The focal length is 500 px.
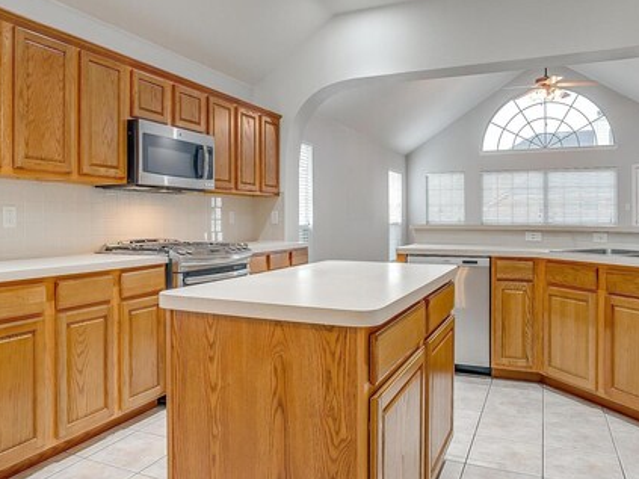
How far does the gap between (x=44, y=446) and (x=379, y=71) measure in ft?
10.8

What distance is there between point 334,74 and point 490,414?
113 inches

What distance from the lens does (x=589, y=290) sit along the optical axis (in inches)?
117

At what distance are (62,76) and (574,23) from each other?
3.25 m

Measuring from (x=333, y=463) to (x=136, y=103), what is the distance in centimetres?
263

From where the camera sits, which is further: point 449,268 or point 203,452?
point 449,268

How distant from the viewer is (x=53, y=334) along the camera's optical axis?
2.32m

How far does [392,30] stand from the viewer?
12.8ft

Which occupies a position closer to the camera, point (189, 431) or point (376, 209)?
point (189, 431)

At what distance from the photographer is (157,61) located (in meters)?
3.75

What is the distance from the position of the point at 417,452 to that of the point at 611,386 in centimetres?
180

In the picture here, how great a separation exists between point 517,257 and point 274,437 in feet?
8.23

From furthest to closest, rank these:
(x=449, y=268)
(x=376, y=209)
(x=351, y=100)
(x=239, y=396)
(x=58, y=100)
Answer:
(x=376, y=209) > (x=351, y=100) > (x=58, y=100) > (x=449, y=268) > (x=239, y=396)

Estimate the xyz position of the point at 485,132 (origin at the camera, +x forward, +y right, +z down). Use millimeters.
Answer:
(9499, 3192, -2061)

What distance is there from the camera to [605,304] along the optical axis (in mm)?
2872

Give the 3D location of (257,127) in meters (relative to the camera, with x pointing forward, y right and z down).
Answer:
(4.31, -0.53, -0.96)

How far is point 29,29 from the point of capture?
248 cm

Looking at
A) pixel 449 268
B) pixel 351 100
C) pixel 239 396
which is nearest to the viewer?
pixel 239 396

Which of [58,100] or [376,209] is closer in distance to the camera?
[58,100]

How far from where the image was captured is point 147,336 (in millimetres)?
2856

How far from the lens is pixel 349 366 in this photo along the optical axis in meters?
1.25

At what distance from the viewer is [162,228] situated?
3801 millimetres

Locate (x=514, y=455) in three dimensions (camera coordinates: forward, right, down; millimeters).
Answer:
(2377, 917, 1012)
